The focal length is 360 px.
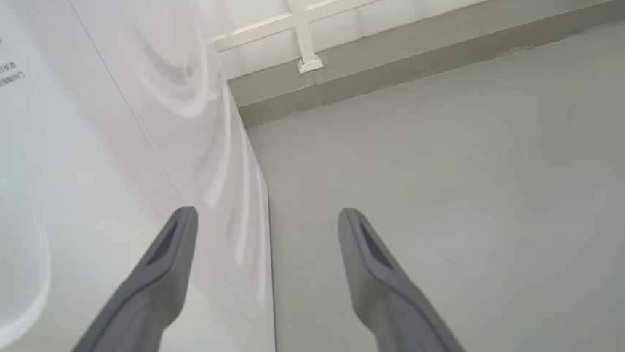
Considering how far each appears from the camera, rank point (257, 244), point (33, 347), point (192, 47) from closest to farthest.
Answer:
point (33, 347) → point (192, 47) → point (257, 244)

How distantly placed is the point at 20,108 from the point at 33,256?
150mm

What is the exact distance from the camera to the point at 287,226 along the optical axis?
2.348 feet

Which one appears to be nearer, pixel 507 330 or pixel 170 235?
pixel 170 235

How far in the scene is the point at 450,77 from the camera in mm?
1043

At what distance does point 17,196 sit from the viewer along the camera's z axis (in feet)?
0.780

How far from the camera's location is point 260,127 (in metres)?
1.093

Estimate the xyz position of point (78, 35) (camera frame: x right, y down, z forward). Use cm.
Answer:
(-14.6, -8.9, 20.7)

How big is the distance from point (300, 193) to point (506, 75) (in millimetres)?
615

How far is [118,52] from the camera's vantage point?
251 mm

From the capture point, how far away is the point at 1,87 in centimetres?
17.9

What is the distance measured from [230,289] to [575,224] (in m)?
0.526

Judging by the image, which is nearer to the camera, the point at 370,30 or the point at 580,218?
the point at 580,218

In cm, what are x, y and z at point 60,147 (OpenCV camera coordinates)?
(-15.8, -1.8, 20.5)

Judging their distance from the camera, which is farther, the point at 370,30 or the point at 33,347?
the point at 370,30

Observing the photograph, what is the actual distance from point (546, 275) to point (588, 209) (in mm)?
151

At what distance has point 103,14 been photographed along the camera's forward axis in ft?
0.795

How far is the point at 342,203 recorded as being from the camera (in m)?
0.735

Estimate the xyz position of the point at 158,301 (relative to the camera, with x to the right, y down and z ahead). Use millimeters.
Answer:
(-33, 27, 72)

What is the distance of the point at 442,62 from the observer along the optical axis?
3.498 ft

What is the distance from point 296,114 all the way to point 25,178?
91.3cm

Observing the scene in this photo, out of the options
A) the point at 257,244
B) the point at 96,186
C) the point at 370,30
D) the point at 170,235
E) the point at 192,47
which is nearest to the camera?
the point at 170,235

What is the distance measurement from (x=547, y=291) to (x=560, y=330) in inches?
2.22
